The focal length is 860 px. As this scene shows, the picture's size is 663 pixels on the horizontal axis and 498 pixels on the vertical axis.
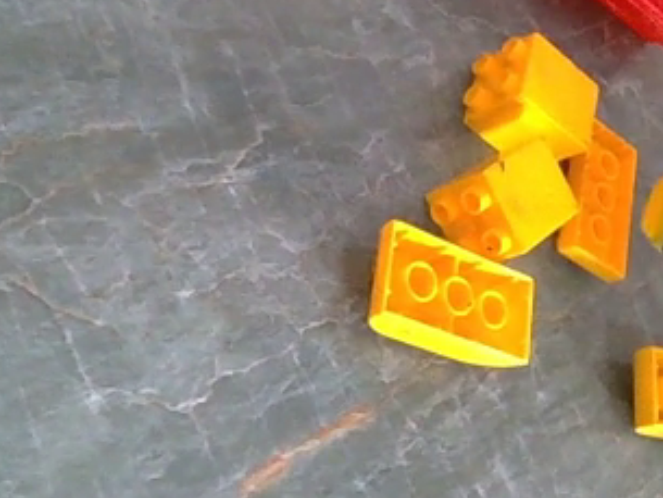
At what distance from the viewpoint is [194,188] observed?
0.26 metres

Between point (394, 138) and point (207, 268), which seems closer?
point (207, 268)

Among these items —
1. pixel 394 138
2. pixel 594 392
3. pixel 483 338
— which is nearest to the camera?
pixel 483 338

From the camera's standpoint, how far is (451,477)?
289 mm

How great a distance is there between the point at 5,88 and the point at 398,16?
152 mm

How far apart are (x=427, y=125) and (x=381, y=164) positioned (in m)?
0.03

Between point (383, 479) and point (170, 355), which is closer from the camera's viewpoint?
point (170, 355)

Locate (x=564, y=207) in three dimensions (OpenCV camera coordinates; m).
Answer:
(0.084, -0.015, 0.305)

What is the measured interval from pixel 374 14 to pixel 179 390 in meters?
0.16

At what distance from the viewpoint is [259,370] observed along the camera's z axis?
0.26 m

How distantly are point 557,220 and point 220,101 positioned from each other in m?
0.12

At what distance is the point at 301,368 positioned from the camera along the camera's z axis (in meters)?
0.27

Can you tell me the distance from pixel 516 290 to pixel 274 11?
0.414 feet

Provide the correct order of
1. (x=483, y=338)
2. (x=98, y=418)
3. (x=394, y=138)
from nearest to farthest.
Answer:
(x=98, y=418) → (x=483, y=338) → (x=394, y=138)

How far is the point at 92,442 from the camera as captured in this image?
22.4 centimetres

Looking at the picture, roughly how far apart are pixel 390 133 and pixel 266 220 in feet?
0.21

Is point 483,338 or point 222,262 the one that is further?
point 483,338

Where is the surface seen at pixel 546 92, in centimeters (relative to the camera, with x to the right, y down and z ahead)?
(8.1, -5.8, 31.5)

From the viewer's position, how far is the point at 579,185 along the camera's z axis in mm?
345

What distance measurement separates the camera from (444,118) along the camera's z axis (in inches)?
12.86

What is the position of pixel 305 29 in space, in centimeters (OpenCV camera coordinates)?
(-0.9, -7.6, 29.7)

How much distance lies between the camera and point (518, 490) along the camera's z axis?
0.30 m

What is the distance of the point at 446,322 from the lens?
0.28 m
